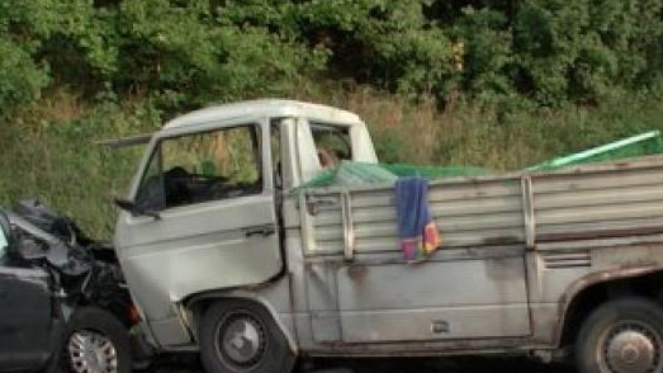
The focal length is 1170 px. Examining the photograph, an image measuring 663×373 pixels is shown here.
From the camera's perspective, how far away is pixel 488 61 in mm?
17056

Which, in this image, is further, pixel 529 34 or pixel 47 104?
pixel 529 34

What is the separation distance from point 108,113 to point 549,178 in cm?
803

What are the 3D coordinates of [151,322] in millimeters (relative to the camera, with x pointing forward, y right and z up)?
(8757, -1334, -1017)

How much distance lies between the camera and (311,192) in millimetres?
8081

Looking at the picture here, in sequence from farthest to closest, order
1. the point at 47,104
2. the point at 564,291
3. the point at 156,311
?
the point at 47,104, the point at 156,311, the point at 564,291

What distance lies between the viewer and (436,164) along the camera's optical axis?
15.3 metres

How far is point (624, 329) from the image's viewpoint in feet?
23.9

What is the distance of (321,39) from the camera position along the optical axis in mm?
16724

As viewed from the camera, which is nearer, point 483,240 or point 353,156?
point 483,240

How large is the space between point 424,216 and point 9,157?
273 inches

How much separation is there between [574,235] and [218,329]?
2759 millimetres

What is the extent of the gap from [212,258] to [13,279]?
1.40m

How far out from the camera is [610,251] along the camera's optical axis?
23.8ft

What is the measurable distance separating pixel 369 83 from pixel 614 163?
391 inches

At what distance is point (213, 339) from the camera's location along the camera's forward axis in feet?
28.0

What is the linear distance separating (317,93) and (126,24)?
2.91 meters

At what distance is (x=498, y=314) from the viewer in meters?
7.58

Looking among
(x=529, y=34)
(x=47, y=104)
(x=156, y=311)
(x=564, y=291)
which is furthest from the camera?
(x=529, y=34)

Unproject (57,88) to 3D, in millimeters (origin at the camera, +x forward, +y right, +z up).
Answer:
(14507, -3298, 1176)

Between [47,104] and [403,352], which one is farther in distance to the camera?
[47,104]

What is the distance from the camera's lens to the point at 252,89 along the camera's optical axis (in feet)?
49.2

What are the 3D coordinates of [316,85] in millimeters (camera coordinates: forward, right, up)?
(16358, -201, 1389)
